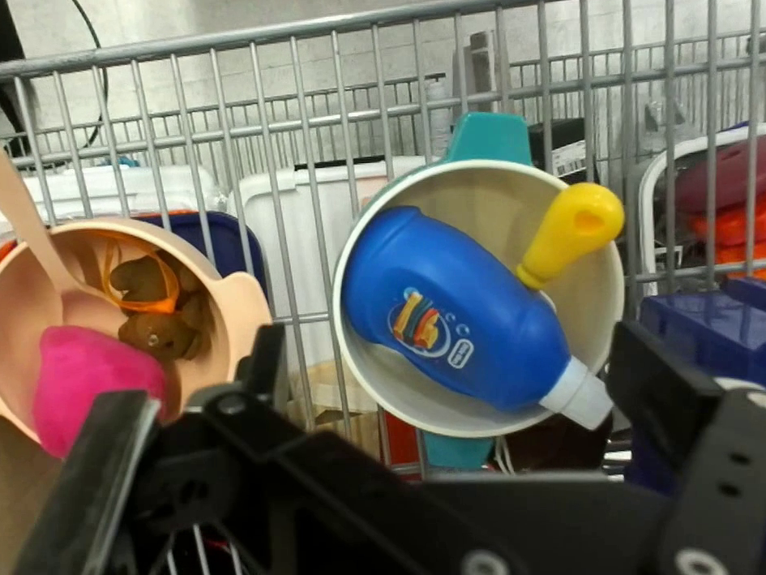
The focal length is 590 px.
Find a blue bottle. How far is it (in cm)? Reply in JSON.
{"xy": [437, 302], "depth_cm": 24.5}
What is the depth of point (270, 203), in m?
0.70
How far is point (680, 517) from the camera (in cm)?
7.5
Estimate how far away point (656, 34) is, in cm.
94.2
